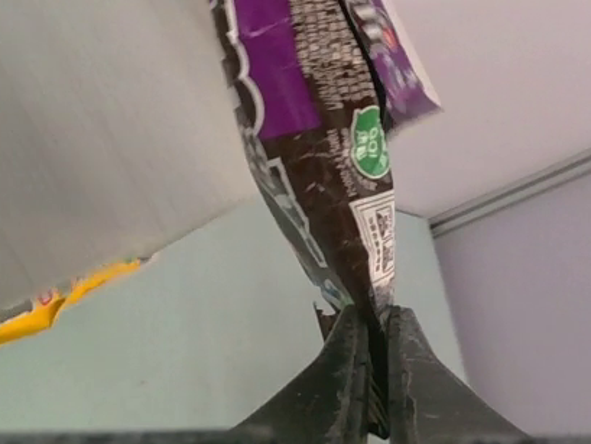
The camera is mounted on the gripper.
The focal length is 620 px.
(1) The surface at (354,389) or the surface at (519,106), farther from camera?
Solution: The surface at (519,106).
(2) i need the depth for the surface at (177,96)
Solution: 8 inches.
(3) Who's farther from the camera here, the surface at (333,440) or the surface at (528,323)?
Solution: The surface at (528,323).
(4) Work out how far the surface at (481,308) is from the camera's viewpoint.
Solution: 40 inches.
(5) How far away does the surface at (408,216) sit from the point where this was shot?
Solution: 40 inches.
